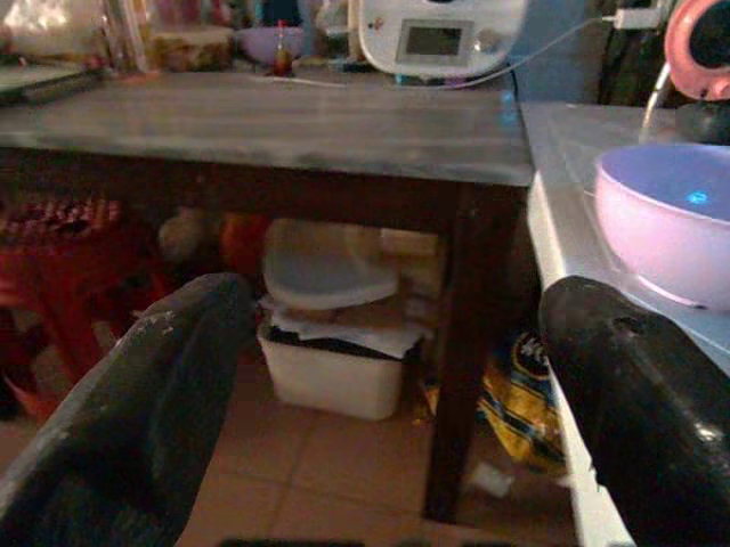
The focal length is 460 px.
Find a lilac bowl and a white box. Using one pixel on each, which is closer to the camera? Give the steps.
Lilac bowl: pixel (665, 242), depth ≈ 22.6 cm
White box: pixel (317, 378), depth ≈ 96.3 cm
Compare the depths: 22.6 < 96.3
Answer: lilac bowl
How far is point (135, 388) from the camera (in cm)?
6.0
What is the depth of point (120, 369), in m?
0.063
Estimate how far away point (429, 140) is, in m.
0.516
